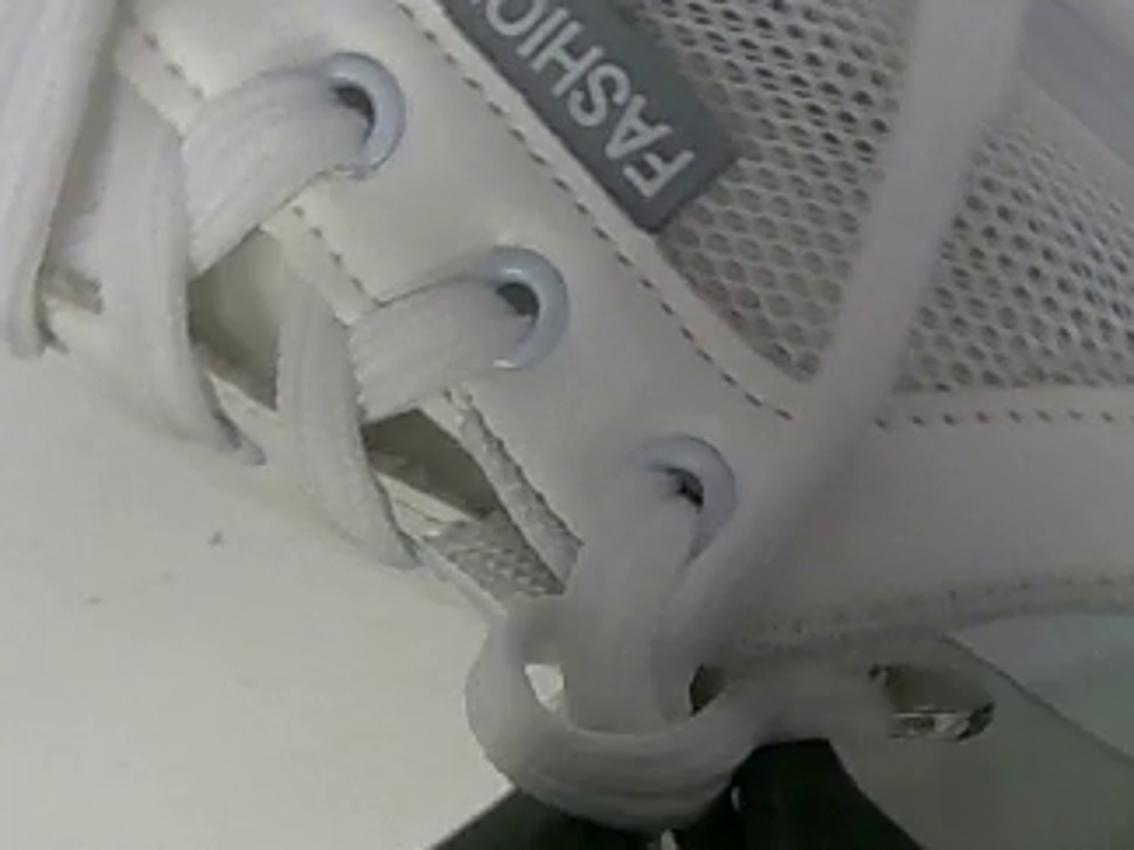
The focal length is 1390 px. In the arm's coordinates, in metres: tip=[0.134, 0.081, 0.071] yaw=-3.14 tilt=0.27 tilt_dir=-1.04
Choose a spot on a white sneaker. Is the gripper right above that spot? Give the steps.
White sneaker: pixel (470, 78)
Spot straight below the gripper: (767, 423)
Offset right in the picture ≈ -0.015 m
Offset up in the picture ≈ 0.069 m
Picture right, in the arm's axes = (cos(yaw), sin(yaw)) = (cos(-3.14), sin(-3.14)) = (-1.000, -0.002)
Picture up, in the arm's axes = (-sin(yaw), cos(yaw)) = (0.002, -1.000)
Move = offset right × picture right + offset up × picture up = -0.015 × (-1.000, -0.002) + 0.069 × (0.002, -1.000) = (0.015, -0.069) m
Goal = tip + move = (0.134, 0.081) + (0.015, -0.069) = (0.149, 0.012) m
Length of the move = √(0.015² + (-0.069)²) = 0.071 m
Lined up (within 0.02 m)? 0.071 ≥ 0.02, so no
